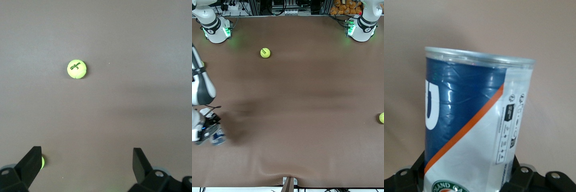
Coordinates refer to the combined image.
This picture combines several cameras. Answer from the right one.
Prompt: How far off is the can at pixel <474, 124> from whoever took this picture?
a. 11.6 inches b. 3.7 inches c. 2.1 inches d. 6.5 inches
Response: b

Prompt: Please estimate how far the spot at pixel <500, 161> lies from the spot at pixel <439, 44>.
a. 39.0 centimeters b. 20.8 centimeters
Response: b

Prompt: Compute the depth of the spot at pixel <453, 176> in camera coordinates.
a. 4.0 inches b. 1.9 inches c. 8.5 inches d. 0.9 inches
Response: a

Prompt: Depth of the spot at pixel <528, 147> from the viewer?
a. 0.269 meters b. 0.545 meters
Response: a

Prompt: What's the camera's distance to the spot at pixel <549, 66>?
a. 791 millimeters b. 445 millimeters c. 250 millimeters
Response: c

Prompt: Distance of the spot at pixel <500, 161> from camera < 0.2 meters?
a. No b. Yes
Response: b

